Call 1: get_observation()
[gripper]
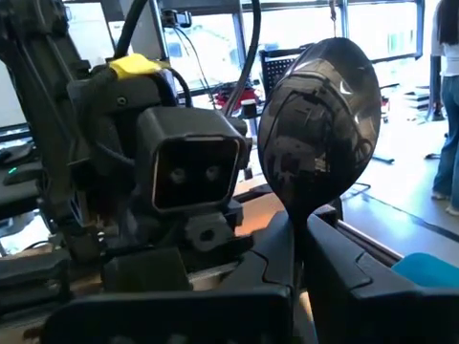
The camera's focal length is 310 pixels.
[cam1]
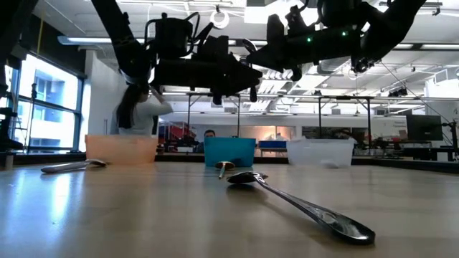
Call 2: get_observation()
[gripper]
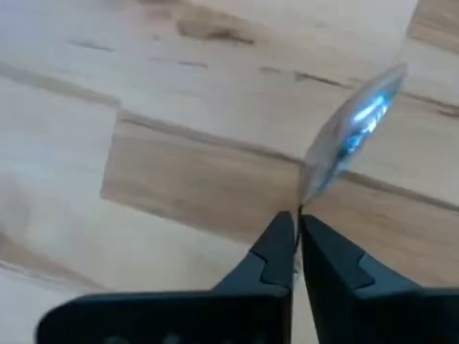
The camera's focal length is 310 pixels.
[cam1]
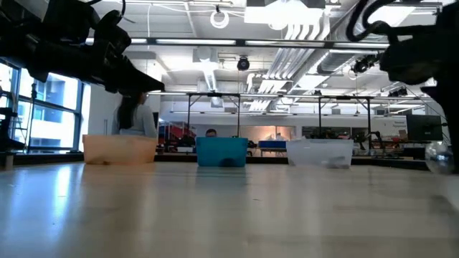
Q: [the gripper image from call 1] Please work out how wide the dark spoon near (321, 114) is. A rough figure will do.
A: approximately 0.05 metres
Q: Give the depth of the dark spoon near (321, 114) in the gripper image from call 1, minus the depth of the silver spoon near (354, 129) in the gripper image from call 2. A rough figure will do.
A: -0.03 metres
